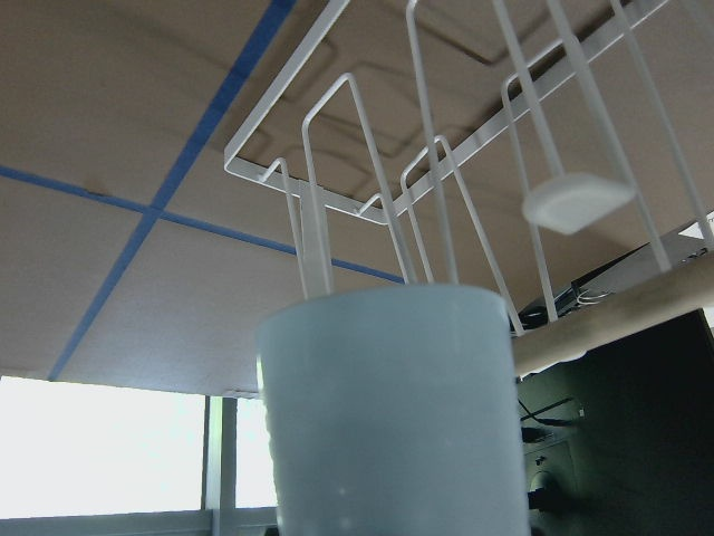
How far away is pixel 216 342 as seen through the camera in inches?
22.99

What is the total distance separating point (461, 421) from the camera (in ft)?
0.363

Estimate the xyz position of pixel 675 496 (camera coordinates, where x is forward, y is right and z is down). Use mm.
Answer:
(512, 317, 230)

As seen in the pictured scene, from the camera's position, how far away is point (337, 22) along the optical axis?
0.826 ft

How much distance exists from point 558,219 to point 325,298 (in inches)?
2.53

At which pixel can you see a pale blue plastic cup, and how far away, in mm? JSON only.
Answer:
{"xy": [389, 412], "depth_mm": 108}

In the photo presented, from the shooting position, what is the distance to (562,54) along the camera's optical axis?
27.8 centimetres

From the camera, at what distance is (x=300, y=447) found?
115 millimetres

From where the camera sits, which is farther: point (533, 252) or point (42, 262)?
point (533, 252)

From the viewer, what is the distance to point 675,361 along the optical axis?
0.539 meters

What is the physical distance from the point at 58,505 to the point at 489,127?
6.561 feet

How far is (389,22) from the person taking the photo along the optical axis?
25.4cm

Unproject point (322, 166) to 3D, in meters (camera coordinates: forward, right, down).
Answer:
(0.342, -0.023, -0.066)

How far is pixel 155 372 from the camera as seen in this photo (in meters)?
0.644

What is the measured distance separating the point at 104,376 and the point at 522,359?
0.599m

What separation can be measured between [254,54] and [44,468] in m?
1.973

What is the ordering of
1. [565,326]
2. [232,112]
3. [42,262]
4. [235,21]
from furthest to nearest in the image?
[42,262], [232,112], [235,21], [565,326]

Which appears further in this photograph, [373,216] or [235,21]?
[373,216]

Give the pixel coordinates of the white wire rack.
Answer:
(316, 240)
